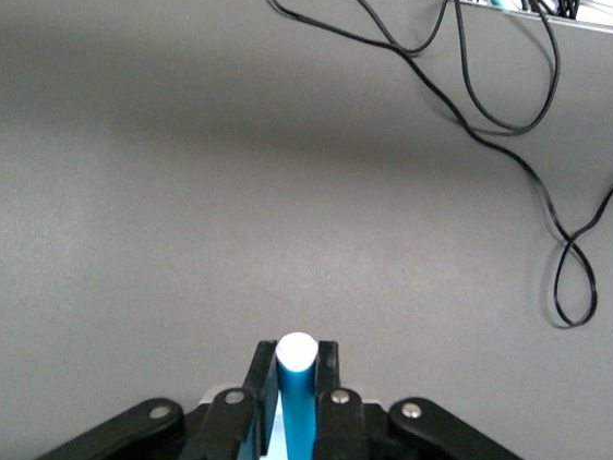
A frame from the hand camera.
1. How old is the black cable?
Can't tell from a photo.
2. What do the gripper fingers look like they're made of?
They look like black plastic or coated metal, with metal screws.
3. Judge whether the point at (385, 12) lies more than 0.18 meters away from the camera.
yep
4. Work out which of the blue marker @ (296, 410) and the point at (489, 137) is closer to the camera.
blue marker @ (296, 410)
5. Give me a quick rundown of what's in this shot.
A black gripper holds a blue cylinder with a white end over a plain grey surface, with looped black cable at the upper right.
